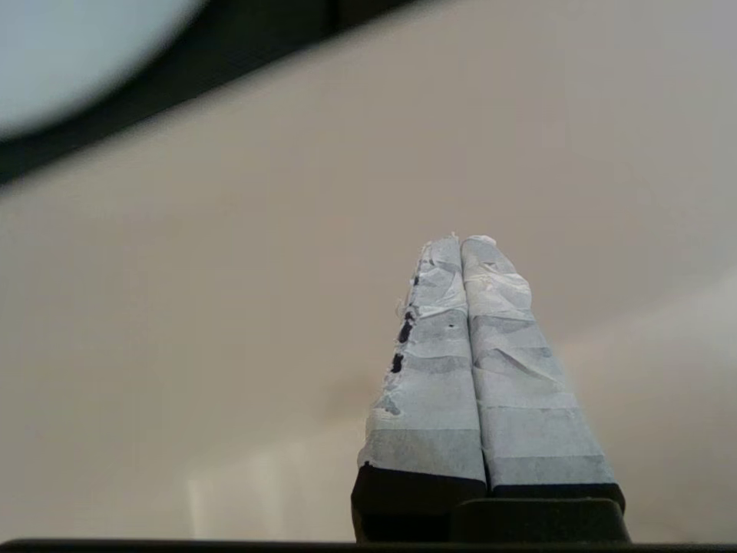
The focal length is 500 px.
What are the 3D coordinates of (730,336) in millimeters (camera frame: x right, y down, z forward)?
(139, 23, 177)

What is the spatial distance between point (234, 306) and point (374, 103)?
0.126 metres

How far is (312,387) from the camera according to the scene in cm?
22.0

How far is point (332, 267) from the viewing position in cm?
23.8

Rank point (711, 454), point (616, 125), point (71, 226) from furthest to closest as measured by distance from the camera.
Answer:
point (71, 226) > point (616, 125) > point (711, 454)

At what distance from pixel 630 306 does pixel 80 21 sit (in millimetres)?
314

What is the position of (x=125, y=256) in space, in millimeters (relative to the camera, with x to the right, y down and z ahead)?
(-126, -10, 275)

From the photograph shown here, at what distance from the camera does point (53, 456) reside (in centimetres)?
24.6

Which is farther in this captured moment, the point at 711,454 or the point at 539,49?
the point at 539,49

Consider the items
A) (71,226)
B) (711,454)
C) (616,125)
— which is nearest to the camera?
(711,454)

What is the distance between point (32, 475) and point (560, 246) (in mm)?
264

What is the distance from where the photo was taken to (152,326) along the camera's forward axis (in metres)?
0.255

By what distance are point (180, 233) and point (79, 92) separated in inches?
4.83

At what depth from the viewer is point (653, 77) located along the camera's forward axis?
0.742 feet

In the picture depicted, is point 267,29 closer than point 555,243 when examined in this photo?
No

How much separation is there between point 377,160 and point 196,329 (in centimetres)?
12.0

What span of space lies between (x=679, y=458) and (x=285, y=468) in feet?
0.502

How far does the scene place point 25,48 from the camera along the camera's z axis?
0.289m

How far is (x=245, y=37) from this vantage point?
1.004ft

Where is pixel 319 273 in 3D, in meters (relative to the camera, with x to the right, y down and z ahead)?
(-0.022, -0.002, 0.239)

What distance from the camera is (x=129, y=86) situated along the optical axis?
32.1 centimetres

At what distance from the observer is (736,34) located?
226 millimetres
